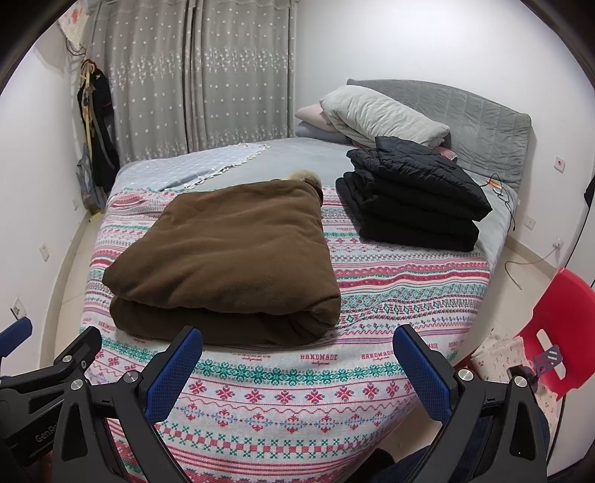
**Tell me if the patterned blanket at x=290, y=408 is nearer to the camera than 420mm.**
yes

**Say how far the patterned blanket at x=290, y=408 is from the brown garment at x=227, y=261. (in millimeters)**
approx. 167mm

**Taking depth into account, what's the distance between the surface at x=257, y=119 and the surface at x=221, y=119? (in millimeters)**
approx. 493mm

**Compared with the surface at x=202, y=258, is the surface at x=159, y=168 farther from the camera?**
yes

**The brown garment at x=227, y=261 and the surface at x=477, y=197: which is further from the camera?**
the surface at x=477, y=197

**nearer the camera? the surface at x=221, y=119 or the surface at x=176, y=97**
the surface at x=176, y=97

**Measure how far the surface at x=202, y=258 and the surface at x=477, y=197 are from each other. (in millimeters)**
approx. 516mm

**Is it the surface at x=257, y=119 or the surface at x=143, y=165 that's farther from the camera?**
the surface at x=257, y=119

